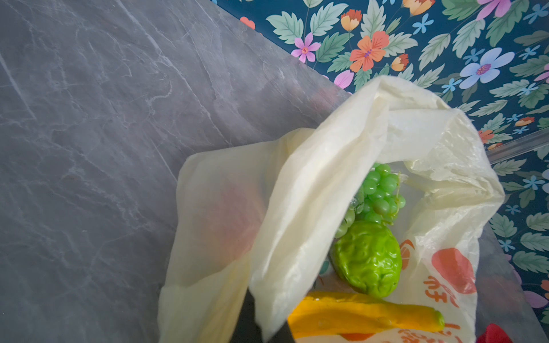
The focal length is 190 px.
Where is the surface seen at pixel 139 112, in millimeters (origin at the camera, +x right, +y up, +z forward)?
(-123, 55, 189)

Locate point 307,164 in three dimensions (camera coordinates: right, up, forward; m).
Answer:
(0.020, 0.003, 0.086)

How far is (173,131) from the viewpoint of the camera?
0.198 metres

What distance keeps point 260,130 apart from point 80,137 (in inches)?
7.02

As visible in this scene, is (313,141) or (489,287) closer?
(313,141)

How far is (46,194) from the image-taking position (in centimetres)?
13.3

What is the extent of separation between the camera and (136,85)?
0.199 m

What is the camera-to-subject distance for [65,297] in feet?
0.388

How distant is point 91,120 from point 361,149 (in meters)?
0.212

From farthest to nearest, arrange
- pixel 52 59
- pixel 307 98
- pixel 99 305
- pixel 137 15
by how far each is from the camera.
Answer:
1. pixel 307 98
2. pixel 137 15
3. pixel 52 59
4. pixel 99 305

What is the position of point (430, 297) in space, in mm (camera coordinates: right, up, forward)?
(168, -118, 192)

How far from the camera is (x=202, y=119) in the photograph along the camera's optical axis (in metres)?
0.222

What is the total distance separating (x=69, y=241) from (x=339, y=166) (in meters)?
0.177

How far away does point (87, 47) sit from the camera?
19.1 centimetres

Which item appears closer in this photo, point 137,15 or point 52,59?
point 52,59

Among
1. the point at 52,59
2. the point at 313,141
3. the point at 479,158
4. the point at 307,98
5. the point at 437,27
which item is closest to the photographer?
the point at 313,141

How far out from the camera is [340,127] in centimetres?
9.7

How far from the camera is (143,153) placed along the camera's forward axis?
175 mm

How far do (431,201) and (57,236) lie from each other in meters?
0.365

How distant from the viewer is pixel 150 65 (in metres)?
0.217

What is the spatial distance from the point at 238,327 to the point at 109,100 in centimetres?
21.1

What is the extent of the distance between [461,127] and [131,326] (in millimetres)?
319

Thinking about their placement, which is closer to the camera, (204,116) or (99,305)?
(99,305)
